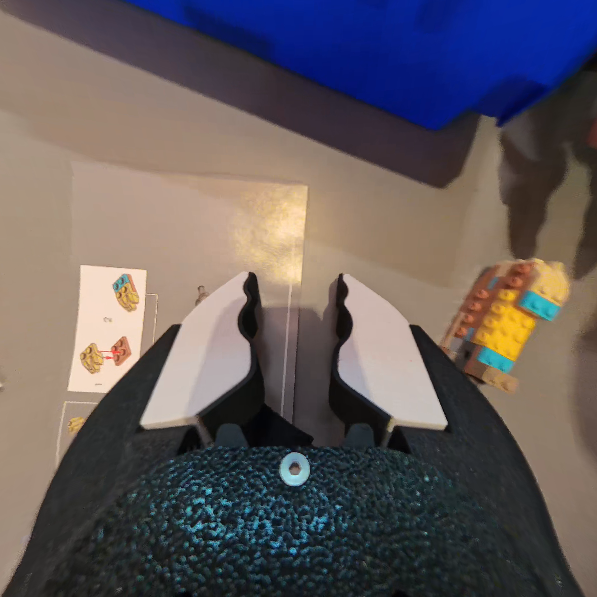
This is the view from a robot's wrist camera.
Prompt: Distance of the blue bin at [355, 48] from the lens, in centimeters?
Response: 11.3 cm

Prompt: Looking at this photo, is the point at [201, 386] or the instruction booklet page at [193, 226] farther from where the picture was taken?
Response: the instruction booklet page at [193, 226]

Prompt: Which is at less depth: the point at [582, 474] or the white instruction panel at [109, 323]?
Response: the white instruction panel at [109, 323]

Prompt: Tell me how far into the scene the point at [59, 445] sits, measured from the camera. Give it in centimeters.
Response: 14.2 cm

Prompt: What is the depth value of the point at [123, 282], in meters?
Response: 0.140 m

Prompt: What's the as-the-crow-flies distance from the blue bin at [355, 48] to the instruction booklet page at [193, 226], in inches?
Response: 4.5 in

